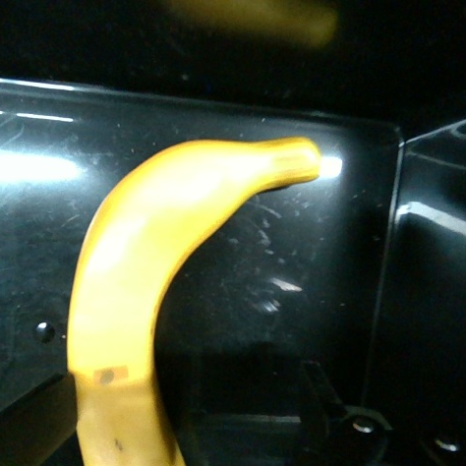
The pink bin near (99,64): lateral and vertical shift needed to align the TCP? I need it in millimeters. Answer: no pink bin in view
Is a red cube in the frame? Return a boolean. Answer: false
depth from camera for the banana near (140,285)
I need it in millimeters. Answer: about 137 millimeters
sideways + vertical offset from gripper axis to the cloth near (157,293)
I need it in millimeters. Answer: not visible
